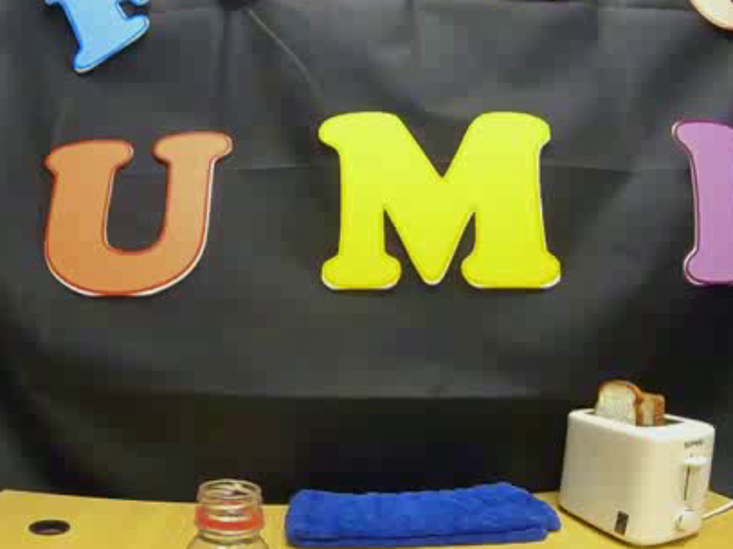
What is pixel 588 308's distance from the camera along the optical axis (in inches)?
30.60

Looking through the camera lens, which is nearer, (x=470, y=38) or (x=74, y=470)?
(x=74, y=470)

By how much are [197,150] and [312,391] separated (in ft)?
1.439

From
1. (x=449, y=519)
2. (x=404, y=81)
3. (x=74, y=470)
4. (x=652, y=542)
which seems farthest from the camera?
(x=404, y=81)

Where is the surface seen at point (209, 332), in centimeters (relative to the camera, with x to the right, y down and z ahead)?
(-21.0, 8.6, 74.9)

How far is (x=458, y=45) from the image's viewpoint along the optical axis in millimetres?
874

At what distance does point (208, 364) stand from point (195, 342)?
0.125ft

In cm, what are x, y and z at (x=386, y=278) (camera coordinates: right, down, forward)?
(2.7, 0.5, 78.4)

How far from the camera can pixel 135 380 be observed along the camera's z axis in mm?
725

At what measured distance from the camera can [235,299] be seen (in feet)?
2.506

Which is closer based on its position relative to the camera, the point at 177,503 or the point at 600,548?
the point at 600,548

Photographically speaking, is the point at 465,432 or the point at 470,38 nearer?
the point at 465,432

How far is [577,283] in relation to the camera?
789mm

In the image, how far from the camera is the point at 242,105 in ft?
2.754

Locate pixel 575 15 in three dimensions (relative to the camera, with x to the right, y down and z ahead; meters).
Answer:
(0.389, -0.551, 0.914)

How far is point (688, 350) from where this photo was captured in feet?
2.569

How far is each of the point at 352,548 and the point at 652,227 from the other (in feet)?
2.156

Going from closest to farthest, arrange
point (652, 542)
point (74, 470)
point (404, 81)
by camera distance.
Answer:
1. point (652, 542)
2. point (74, 470)
3. point (404, 81)

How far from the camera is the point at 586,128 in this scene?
33.25 inches

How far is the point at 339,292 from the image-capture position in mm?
776

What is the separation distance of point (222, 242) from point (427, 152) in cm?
32.9

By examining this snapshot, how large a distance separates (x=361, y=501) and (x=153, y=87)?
777 mm

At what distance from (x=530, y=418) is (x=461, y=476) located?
5.20 inches
